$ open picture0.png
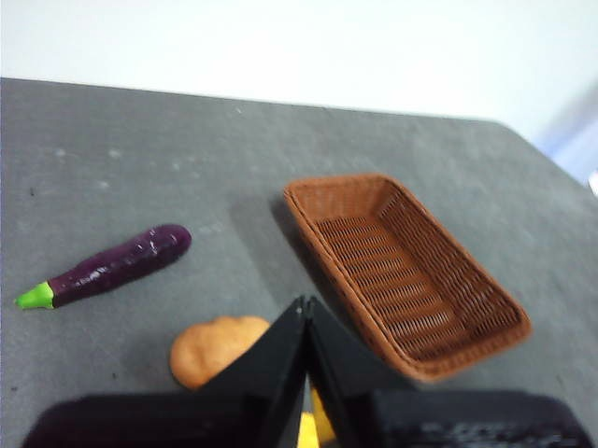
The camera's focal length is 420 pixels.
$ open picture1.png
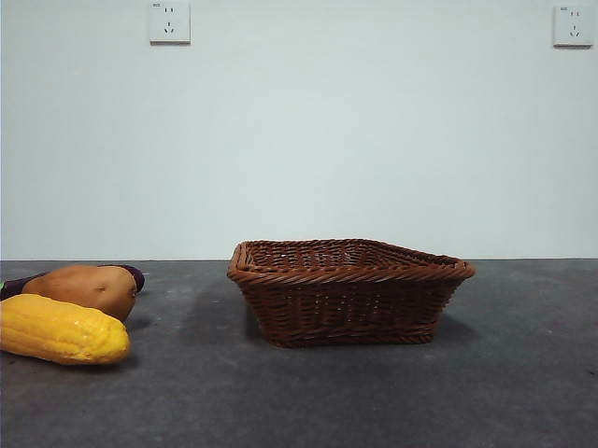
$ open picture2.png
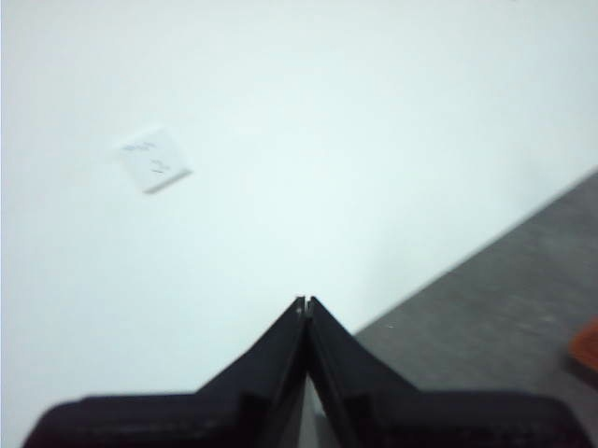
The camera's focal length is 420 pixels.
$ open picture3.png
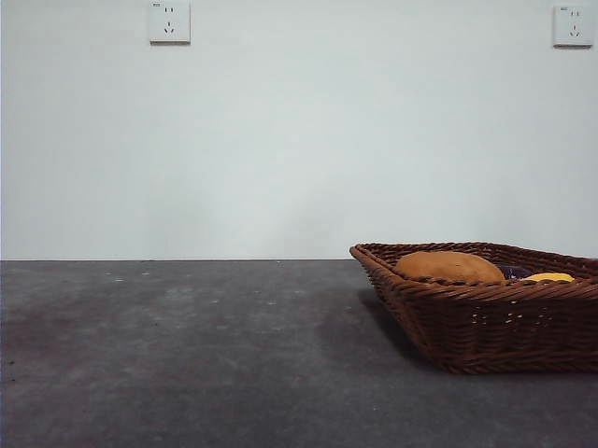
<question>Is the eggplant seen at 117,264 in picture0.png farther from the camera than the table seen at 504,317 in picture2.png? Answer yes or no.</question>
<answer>no</answer>
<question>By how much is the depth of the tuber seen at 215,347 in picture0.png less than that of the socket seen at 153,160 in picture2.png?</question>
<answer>38.5 centimetres</answer>
